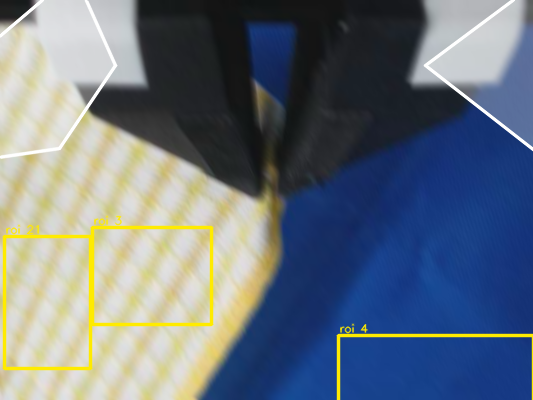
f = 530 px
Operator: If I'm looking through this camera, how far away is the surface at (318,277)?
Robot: 0.230 m
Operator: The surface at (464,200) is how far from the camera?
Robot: 0.219 m
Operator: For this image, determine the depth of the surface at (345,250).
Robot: 0.226 m
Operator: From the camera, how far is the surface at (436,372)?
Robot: 0.245 m
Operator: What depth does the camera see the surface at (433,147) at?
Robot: 0.212 m
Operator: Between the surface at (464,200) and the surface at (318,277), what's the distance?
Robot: 0.069 m
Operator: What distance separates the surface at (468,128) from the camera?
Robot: 0.210 m
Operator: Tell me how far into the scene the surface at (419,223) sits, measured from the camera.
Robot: 0.222 m
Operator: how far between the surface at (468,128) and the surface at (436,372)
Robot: 0.114 m
